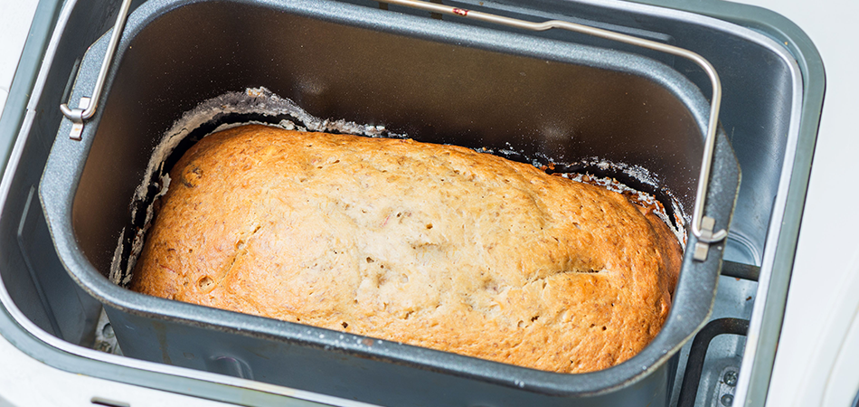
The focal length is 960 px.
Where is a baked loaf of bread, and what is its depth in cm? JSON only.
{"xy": [411, 248], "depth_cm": 33.9}
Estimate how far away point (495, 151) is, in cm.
36.7
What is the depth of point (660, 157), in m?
0.34
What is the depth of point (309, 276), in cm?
33.4
